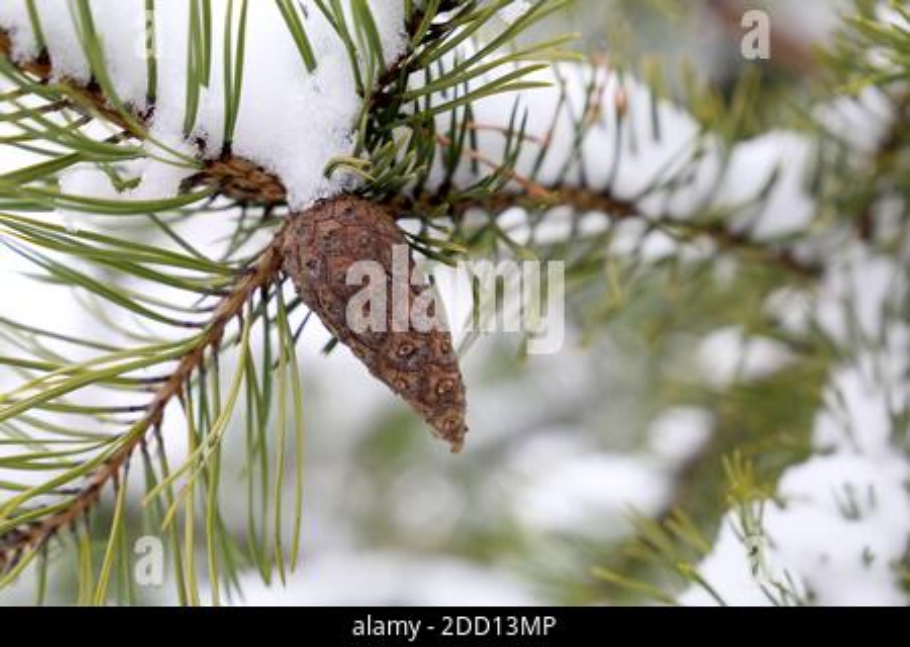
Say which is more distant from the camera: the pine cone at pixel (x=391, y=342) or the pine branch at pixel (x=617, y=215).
The pine branch
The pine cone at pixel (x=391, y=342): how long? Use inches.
About 1.8 in
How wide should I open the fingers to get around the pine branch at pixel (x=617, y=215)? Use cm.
About 0.4 cm
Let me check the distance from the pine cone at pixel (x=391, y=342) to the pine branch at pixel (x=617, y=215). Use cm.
About 9.3 cm
